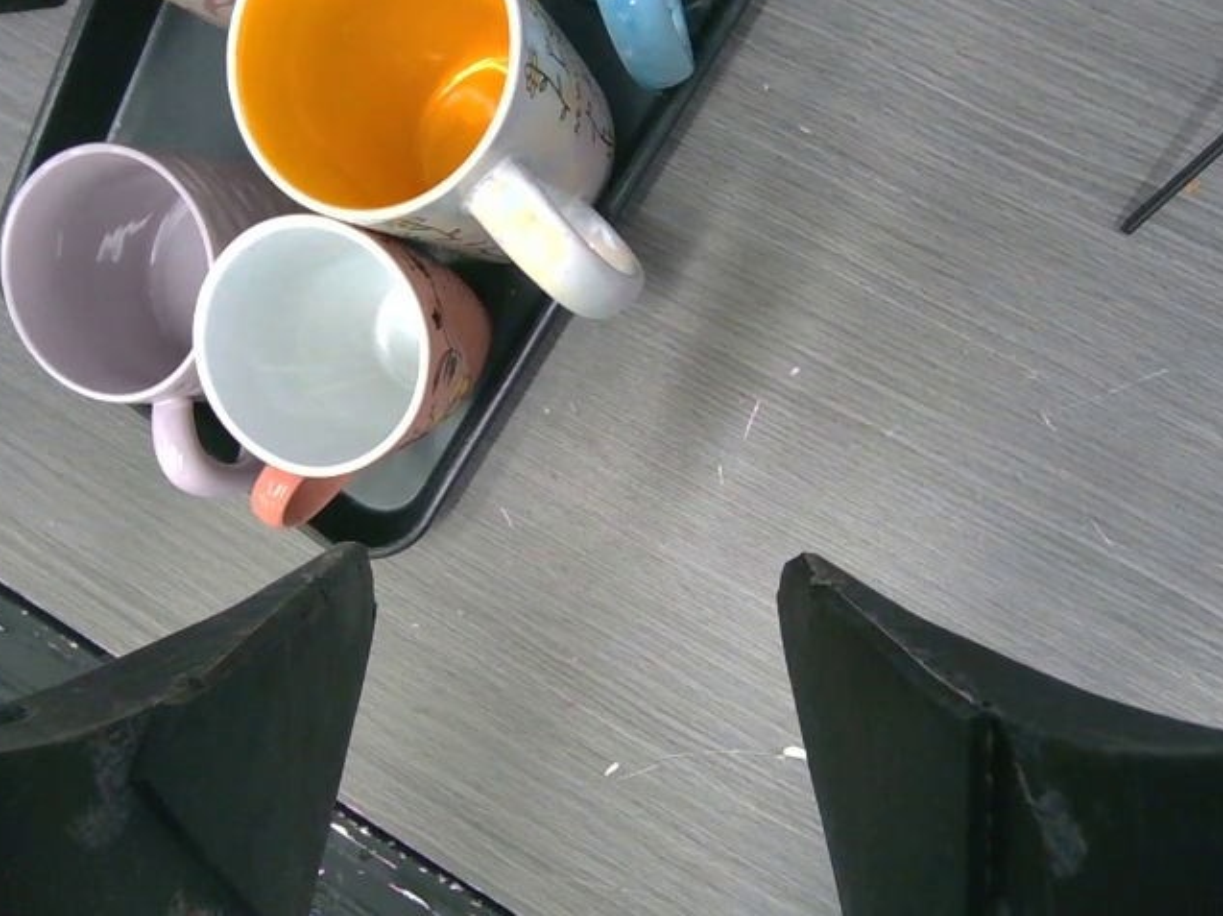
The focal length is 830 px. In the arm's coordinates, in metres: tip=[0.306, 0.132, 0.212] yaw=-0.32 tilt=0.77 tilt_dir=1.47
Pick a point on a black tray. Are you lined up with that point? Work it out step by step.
Black tray: pixel (141, 91)
Going straight down, the gripper lands at: (681, 448)
Offset right in the picture ≈ -0.243 m
Offset up in the picture ≈ 0.157 m
Picture right, in the arm's axes = (cos(yaw), sin(yaw)) = (cos(-0.32), sin(-0.32)) = (0.949, -0.315)
Picture up, in the arm's axes = (-sin(yaw), cos(yaw)) = (0.315, 0.949)
Move = offset right × picture right + offset up × picture up = -0.243 × (0.949, -0.315) + 0.157 × (0.315, 0.949) = (-0.181, 0.226) m
New position = tip + move = (0.306, 0.132) + (-0.181, 0.226) = (0.125, 0.358) m
Length of the move = √((-0.181)² + 0.226²) = 0.290 m
Lined up (within 0.02 m)? 0.290 ≥ 0.02, so no
